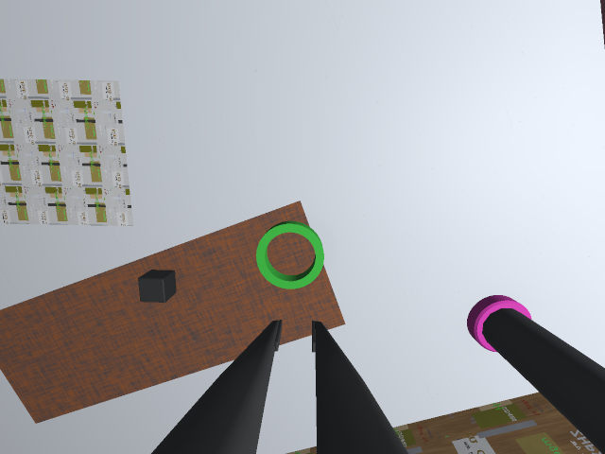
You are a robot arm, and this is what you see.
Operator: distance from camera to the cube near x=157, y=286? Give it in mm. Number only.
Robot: 400
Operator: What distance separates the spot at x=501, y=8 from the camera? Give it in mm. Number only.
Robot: 360
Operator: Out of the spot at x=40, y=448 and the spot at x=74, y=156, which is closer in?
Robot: spot at x=74, y=156
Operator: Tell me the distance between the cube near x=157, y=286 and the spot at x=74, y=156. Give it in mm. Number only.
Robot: 231
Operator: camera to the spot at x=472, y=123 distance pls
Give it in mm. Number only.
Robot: 388
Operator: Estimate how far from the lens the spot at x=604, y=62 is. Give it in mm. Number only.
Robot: 371
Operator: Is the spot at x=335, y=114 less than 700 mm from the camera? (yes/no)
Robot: Yes.
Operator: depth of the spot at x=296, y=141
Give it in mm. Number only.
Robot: 397
